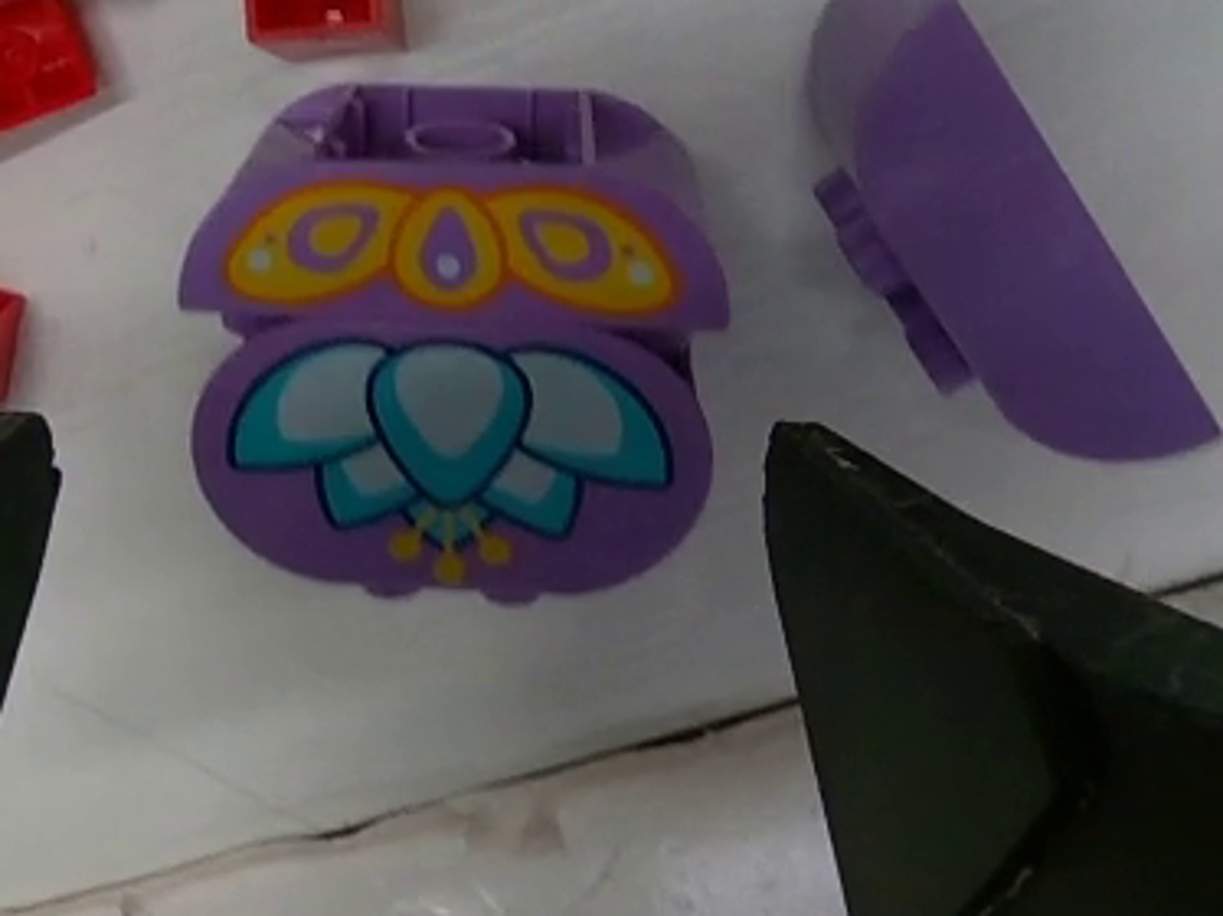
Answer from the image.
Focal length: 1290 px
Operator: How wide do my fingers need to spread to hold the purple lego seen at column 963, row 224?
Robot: About 2.3 cm, judging by the image.
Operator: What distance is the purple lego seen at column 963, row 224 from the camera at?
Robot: Looks like 13.8 cm.
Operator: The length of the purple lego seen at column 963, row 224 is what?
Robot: Probably 6.2 cm.
